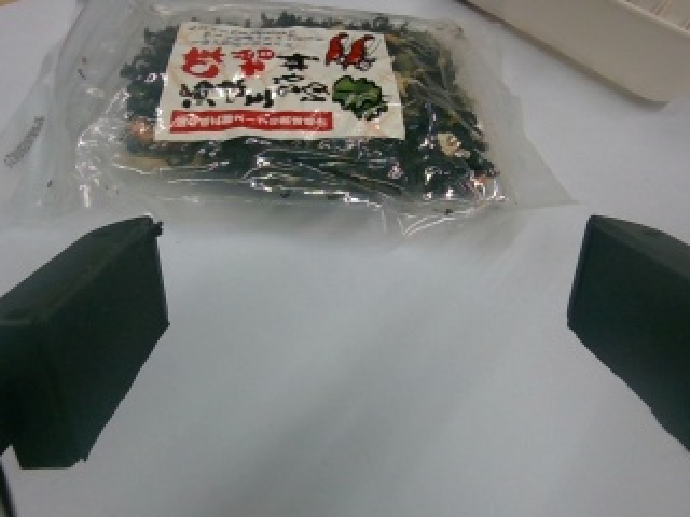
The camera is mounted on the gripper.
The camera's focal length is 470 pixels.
I'd like the distance from the camera to the surface at column 477, row 496.
approx. 167 millimetres
I'd like the distance from the camera to the surface at column 20, row 410.
approx. 61 millimetres
I'd like the distance from the camera to the surface at column 563, row 343.
approx. 209 millimetres
I'd like the distance from the camera to the surface at column 136, row 425.
approx. 163 millimetres
I'd like the distance from the camera to the surface at column 512, row 278.
approx. 224 millimetres
I'd like the distance from the camera to the surface at column 397, row 283.
approx. 214 millimetres
Determine the distance from the surface at column 563, row 343 to the surface at column 512, row 278.
approx. 36 millimetres
